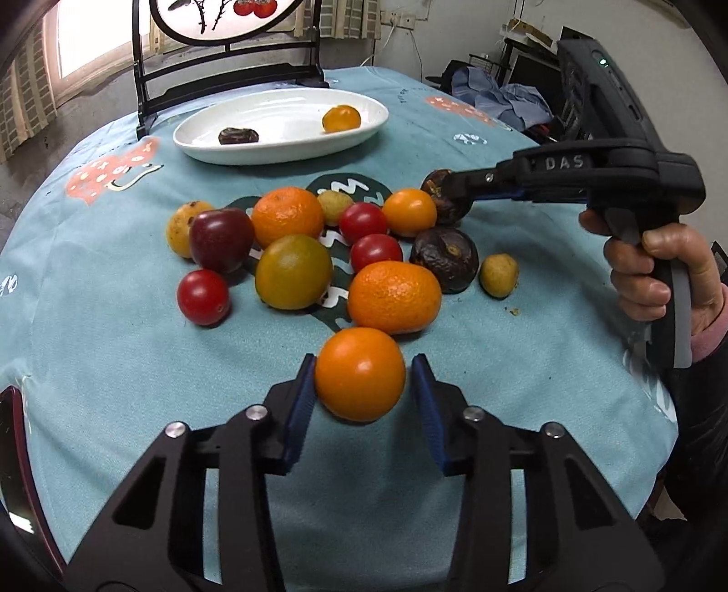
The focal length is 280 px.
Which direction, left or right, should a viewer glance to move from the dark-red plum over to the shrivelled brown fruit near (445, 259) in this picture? right
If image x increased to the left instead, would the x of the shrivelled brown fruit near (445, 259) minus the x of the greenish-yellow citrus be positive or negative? negative
